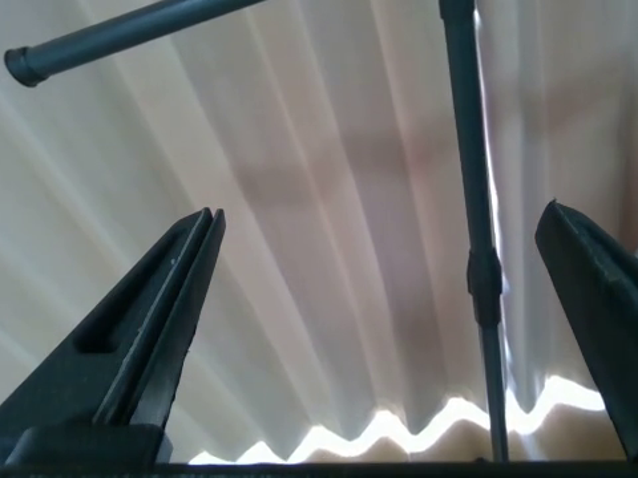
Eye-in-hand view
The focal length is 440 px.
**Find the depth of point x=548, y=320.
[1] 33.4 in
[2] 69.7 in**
1

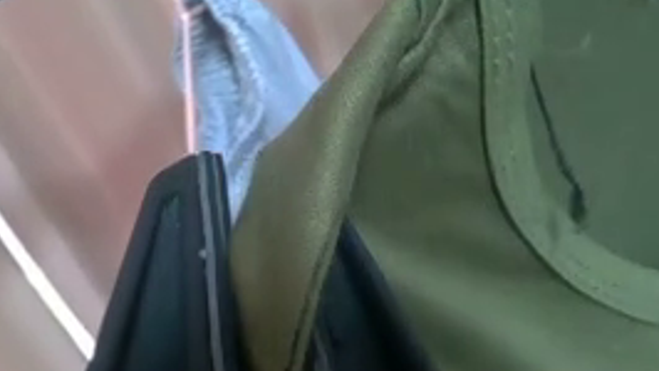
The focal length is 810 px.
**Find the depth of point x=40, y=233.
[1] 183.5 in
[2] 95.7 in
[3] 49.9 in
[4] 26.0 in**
4

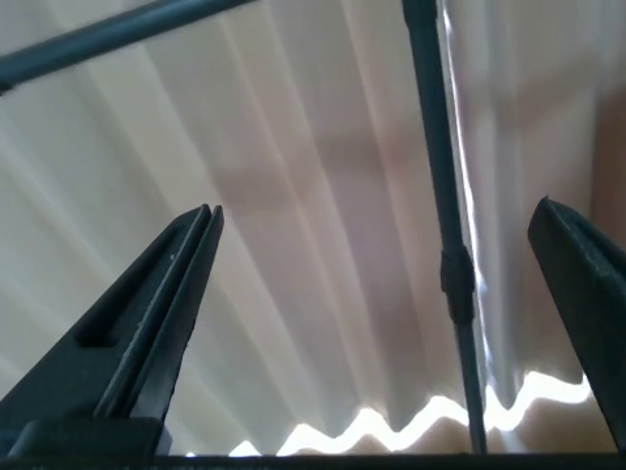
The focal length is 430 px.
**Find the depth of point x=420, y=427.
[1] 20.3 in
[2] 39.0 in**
2

